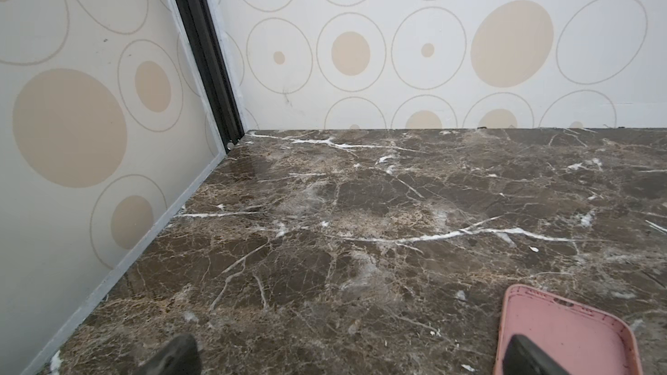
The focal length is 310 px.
Which way, and how far, should the hand shift sideways to be centered on the pink case at (587, 340)?
A: right by 0.154 m
B: left by 0.154 m
=> A
Is the pink case at (587, 340) beyond where the jaws end up after a 0.03 m advance along their pointing direction?
A: No
B: Yes
=> B
